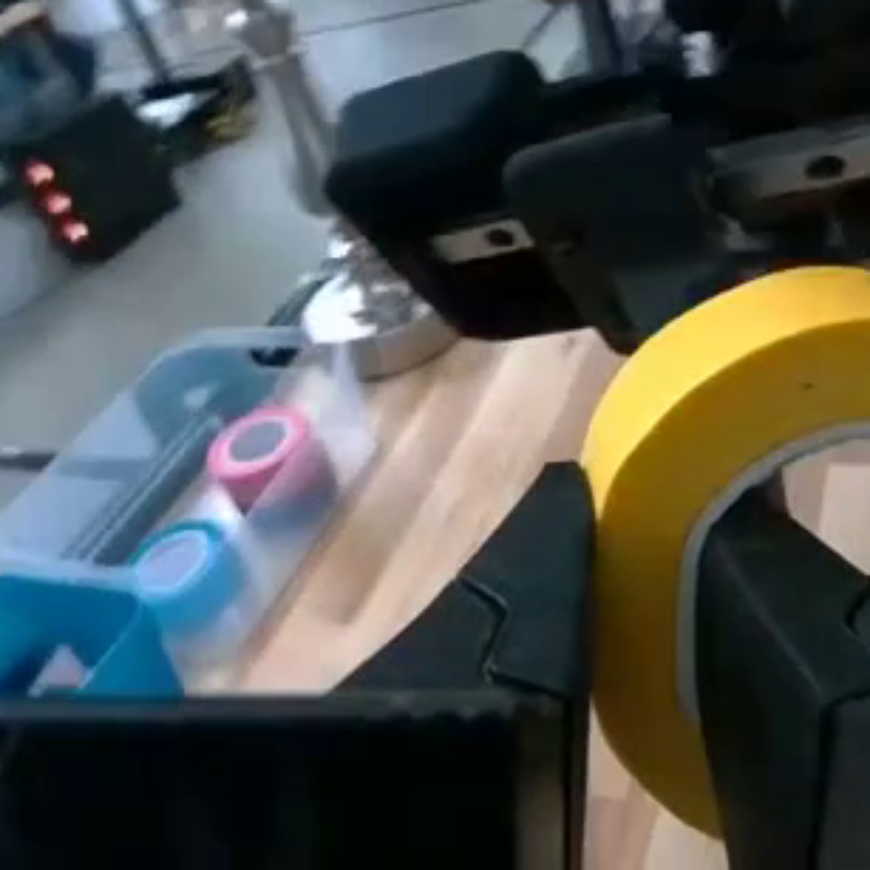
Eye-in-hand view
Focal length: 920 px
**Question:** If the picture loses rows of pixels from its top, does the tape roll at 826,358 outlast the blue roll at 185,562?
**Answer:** No.

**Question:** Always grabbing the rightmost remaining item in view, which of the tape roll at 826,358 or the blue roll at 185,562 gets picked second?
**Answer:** The blue roll.

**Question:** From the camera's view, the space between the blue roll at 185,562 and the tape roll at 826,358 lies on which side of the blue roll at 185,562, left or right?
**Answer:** Right.

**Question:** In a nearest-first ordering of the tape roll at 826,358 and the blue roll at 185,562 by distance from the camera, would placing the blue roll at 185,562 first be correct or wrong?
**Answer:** Wrong.

